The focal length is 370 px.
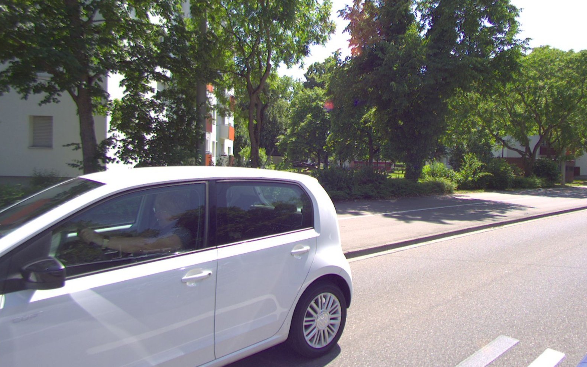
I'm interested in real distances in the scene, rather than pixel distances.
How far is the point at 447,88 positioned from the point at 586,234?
8328mm

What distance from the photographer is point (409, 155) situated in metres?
17.0

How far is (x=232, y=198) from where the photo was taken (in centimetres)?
279

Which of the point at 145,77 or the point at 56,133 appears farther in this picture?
the point at 56,133

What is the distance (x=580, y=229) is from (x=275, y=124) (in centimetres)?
6143

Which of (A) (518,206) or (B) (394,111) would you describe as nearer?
(A) (518,206)

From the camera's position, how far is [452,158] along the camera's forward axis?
24229 millimetres

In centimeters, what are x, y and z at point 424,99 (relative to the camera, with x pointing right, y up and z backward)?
(590, 361, -1619)

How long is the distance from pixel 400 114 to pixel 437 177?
4981 millimetres

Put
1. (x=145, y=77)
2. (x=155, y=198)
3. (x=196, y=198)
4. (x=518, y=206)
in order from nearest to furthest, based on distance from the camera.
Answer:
(x=155, y=198), (x=196, y=198), (x=145, y=77), (x=518, y=206)

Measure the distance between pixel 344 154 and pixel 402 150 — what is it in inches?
700

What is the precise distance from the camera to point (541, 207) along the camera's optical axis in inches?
510

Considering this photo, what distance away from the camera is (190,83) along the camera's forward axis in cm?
1214

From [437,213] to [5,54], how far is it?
1131 cm

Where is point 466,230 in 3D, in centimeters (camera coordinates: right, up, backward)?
(400, -104, -843)

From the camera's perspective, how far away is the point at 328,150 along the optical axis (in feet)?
170

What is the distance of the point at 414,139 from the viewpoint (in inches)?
661

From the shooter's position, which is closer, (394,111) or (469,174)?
(394,111)

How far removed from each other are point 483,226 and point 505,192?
37.7 feet

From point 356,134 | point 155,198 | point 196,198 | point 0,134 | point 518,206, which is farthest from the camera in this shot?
point 356,134

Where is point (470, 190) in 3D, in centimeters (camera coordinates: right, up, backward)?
(919, -35, -1885)

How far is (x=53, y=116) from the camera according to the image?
14432mm

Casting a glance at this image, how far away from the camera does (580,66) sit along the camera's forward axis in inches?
843
